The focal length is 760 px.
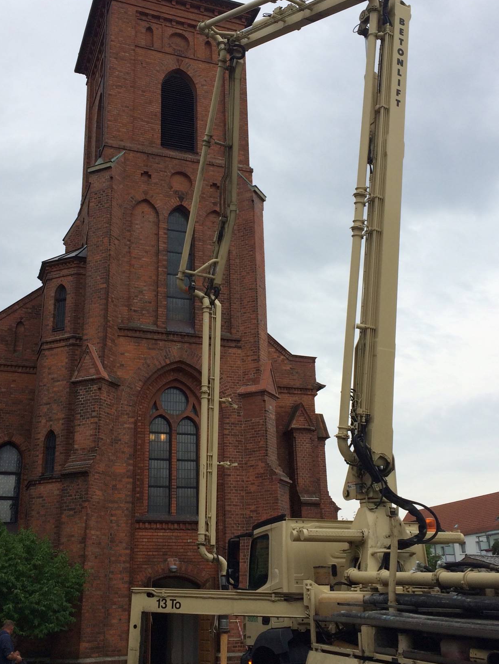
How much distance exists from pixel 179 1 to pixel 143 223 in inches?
331

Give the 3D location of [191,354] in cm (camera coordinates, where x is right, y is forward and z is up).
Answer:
(-155, 2030, -58)

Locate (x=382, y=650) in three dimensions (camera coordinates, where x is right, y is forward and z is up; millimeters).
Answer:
(1207, 7059, -2887)

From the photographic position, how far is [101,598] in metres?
17.1

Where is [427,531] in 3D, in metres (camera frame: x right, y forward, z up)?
(2.13, 9.30, -2.39)

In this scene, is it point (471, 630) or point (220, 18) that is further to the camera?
point (220, 18)

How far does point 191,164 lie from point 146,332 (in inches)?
227

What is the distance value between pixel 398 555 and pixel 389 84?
250 inches

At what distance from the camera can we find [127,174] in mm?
21832

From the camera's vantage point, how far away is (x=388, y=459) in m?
9.50

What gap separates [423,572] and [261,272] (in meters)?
15.1

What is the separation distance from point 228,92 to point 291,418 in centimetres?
1113

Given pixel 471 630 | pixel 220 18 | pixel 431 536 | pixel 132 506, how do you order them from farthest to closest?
pixel 132 506, pixel 220 18, pixel 431 536, pixel 471 630

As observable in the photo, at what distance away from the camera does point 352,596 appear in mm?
8374

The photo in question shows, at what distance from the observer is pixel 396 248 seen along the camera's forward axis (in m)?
10.3

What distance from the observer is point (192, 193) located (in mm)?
23106

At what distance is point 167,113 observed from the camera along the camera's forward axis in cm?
2372

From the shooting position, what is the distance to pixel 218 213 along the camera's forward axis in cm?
2246

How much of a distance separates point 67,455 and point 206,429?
7836 millimetres

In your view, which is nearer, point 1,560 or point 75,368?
point 1,560

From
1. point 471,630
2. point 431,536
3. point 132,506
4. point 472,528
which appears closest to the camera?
point 471,630

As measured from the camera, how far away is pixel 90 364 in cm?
1871

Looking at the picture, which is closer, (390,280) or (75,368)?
(390,280)
